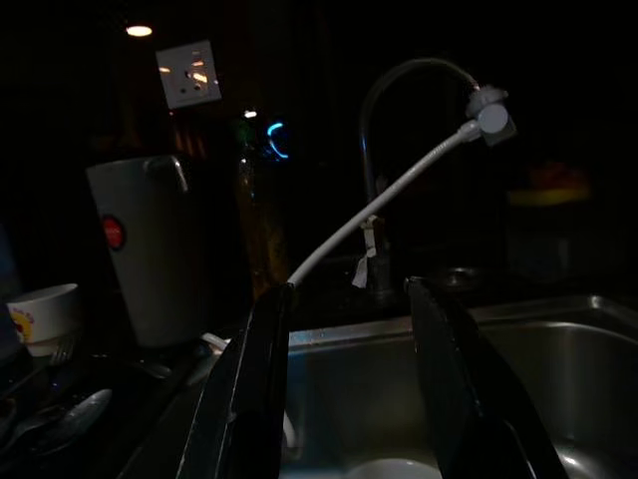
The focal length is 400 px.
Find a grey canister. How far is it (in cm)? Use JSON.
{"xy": [148, 249], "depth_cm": 50.3}
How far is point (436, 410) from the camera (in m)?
0.078
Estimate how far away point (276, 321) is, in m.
0.085
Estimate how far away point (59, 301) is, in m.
0.555
